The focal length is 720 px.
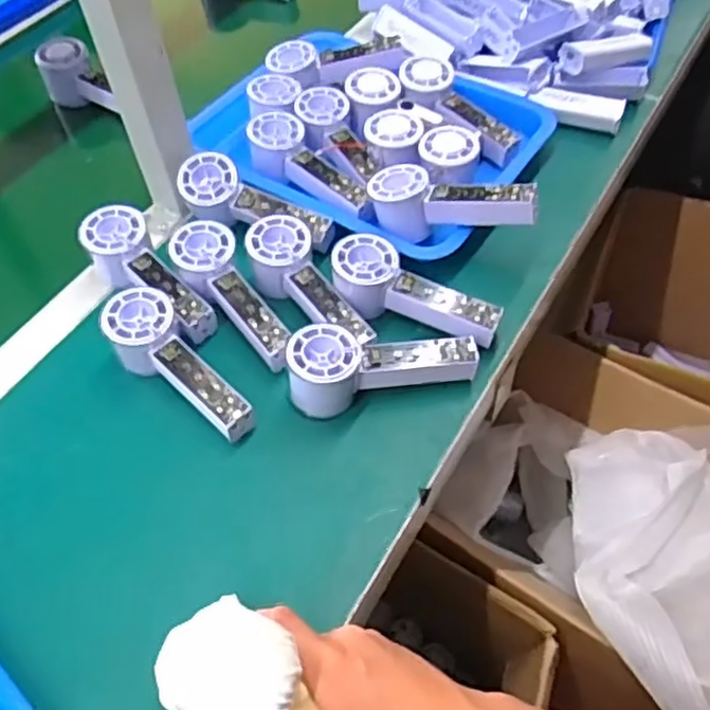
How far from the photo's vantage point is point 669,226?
1242 millimetres

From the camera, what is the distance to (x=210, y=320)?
2.063ft

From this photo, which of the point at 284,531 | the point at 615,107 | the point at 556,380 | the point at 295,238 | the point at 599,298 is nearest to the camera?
the point at 284,531

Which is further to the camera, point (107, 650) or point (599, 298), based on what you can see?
point (599, 298)

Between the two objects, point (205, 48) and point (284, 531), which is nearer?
point (284, 531)

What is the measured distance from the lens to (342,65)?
2.627 ft

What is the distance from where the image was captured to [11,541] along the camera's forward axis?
1.791 ft

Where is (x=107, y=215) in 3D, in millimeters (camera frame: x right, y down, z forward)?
(-226, -127, 661)

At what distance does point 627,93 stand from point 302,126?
14.15 inches

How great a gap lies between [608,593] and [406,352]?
15.24 inches

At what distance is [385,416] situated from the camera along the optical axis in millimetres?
588

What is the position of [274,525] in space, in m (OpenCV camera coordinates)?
(-0.060, 0.128, 0.546)

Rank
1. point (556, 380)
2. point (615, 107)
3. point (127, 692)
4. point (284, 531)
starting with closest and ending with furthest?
point (127, 692)
point (284, 531)
point (615, 107)
point (556, 380)

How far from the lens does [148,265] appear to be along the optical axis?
648 mm

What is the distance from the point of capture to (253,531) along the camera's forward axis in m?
0.546

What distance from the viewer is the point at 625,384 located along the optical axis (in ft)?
3.270

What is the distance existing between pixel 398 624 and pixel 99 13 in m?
0.904

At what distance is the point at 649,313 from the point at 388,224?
886 mm

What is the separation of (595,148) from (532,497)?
0.561m

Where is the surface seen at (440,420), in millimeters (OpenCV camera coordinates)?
(69, 53, 583)

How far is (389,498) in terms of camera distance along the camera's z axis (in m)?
0.545

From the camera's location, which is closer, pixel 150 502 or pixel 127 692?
pixel 127 692

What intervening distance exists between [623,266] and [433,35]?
69.9cm
